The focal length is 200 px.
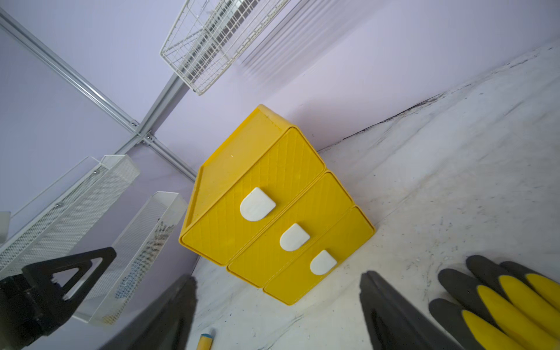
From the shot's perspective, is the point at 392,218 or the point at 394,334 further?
the point at 392,218

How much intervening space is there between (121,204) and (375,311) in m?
0.754

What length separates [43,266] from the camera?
0.199 meters

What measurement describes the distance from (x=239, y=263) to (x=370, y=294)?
21.4 centimetres

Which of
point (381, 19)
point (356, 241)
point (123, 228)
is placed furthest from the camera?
point (123, 228)

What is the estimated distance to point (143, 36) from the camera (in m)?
0.489

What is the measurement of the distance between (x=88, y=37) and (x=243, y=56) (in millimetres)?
449

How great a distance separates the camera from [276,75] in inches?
18.20

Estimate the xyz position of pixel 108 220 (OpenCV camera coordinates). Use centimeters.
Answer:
(-50.2, 13.8, 58.4)

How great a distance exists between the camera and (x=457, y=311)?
185mm

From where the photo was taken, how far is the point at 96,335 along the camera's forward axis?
49.6 cm

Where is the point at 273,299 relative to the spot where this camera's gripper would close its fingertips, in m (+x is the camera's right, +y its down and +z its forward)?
(-0.006, 0.175, 0.272)

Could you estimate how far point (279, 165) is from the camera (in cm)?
22.6

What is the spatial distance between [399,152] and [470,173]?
0.116m

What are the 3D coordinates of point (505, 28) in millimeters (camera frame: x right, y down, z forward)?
(375, -216, 320)

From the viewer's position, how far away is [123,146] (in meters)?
0.665

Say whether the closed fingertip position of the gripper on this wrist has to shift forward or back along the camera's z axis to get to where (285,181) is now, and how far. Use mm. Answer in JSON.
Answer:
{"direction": "forward", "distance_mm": 141}

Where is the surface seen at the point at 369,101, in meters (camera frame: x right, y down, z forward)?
(0.212, -0.146, 0.446)

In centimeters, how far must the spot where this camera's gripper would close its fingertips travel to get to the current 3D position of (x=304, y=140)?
15.5

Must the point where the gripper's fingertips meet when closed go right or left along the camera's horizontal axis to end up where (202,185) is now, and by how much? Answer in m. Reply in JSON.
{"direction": "left", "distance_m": 0.123}

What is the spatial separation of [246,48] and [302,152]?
28.8 cm

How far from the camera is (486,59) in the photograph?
13.79 inches

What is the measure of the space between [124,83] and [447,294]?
844 mm

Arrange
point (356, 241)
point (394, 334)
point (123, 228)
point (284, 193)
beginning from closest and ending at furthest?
1. point (394, 334)
2. point (284, 193)
3. point (356, 241)
4. point (123, 228)

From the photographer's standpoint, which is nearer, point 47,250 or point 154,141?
point 47,250

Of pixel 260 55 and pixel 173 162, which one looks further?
pixel 173 162

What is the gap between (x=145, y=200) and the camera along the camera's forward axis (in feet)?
2.203
